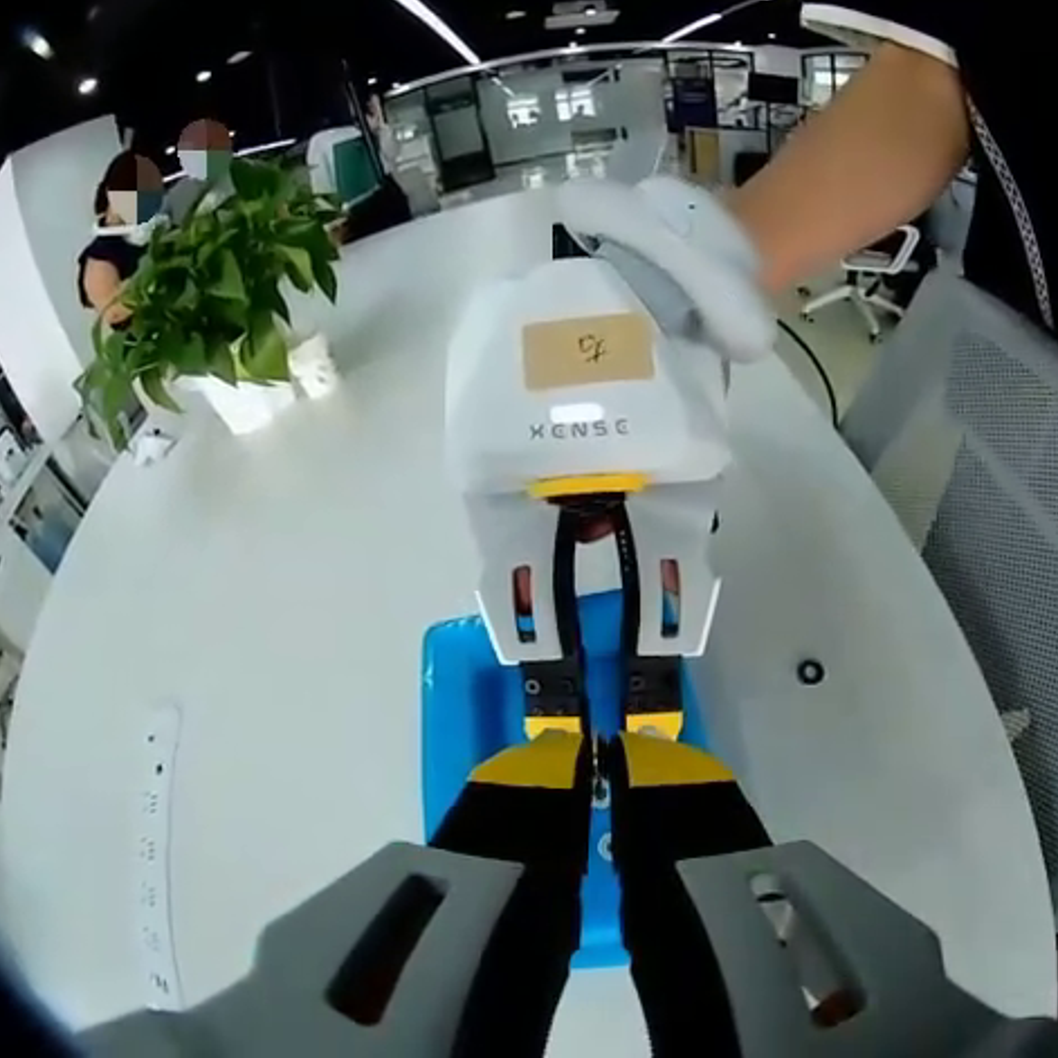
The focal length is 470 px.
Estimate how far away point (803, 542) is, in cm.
28.7
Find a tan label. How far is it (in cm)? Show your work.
Position in the image: (585, 349)
Edge pixels: (524, 357), (652, 344)
Span in pixels = sqrt((652 - 524)^2 + (357 - 344)^2) = 129 px
Actual span: about 2.6 cm
Distance = focal length * actual span / span in pixels = 470 * 2.6 / 129 = 9.5 cm
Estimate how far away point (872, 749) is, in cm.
19.6
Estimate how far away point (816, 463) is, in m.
0.33
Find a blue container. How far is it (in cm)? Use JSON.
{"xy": [470, 692], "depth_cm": 24.1}
